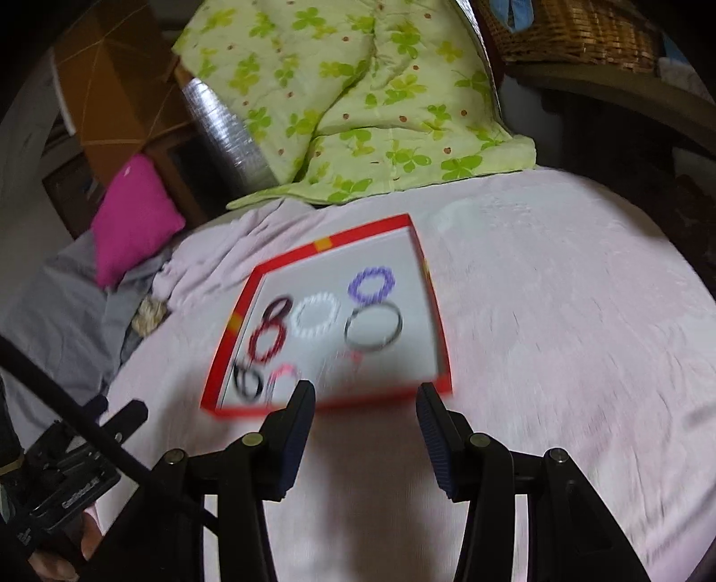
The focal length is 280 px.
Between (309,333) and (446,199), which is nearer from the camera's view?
(309,333)

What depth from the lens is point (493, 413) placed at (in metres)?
0.19

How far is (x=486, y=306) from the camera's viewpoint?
0.26 metres

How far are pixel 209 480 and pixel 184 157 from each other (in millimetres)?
1083

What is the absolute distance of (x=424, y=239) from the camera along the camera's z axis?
0.38 m

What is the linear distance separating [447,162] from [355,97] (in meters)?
0.36

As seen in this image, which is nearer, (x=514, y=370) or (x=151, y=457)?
(x=514, y=370)

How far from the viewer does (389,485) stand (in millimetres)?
180

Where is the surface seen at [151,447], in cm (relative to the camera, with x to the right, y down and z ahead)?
(-31.4, 19.5, 28.2)

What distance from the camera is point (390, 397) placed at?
0.690 feet

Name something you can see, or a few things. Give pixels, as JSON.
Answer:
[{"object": "metal ring", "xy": [373, 330]}]

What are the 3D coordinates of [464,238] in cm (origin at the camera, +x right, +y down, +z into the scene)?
(13.9, -10.5, 34.9)

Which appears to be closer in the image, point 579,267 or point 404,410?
point 404,410

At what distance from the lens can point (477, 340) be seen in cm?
24.0

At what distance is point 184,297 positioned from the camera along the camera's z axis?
1.907 feet

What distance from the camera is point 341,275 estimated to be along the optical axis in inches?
14.38

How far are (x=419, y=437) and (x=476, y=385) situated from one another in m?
0.06

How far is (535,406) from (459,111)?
0.72 meters
